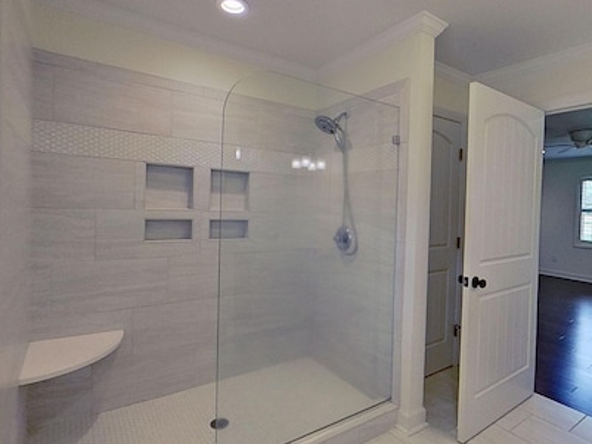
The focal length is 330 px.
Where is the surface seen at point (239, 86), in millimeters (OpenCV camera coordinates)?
(-375, -926, 2185)

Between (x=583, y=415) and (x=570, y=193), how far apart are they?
6.12 metres

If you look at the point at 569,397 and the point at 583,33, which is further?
the point at 569,397

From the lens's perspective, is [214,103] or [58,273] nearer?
[58,273]

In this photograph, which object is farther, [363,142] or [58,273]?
[363,142]

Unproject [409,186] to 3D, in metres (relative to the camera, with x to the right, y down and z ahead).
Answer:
(0.72, -0.23, 2.03)

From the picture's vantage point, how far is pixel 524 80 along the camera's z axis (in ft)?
7.90

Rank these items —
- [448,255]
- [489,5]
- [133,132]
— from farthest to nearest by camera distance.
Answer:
1. [448,255]
2. [133,132]
3. [489,5]

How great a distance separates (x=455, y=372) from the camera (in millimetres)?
2773

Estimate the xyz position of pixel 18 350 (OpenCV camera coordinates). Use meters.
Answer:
(-1.21, 0.55, 1.51)

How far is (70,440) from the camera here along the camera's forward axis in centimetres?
190

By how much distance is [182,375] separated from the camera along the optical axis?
235cm

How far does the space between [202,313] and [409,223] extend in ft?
5.11

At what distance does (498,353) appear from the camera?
2.11 metres

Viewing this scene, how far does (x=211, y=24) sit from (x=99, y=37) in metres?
0.67

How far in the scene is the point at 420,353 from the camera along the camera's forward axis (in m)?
2.08

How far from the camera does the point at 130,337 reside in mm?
2171

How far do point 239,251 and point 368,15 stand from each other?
5.59ft

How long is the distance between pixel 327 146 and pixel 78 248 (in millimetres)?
1734

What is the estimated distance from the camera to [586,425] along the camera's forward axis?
6.80ft

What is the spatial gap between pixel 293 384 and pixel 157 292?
1.10 metres

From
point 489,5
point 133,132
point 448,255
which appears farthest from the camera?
point 448,255

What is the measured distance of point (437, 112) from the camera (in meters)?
2.58
